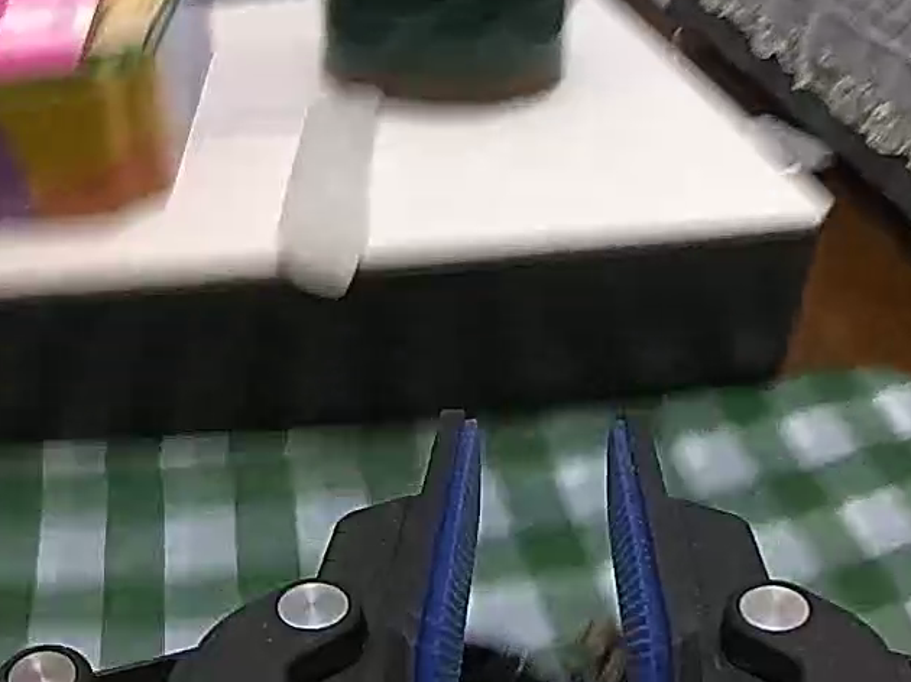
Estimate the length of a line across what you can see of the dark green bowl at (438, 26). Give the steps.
Physical span ≈ 13.0 cm
Opposite edges: (326, 26), (561, 26)
Span in pixels = 561 − 326 = 235 px
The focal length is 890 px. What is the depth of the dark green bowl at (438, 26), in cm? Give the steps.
Distance from the camera = focal length × physical span / span in pixels = 890 × 13.0 / 235 = 49.2 cm
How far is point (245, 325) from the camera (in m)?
0.345
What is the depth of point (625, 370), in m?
0.407
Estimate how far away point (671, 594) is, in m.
0.083
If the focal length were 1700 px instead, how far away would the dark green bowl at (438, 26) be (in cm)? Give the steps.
Distance from the camera = focal length × physical span / span in pixels = 1700 × 13.0 / 235 = 94.0 cm
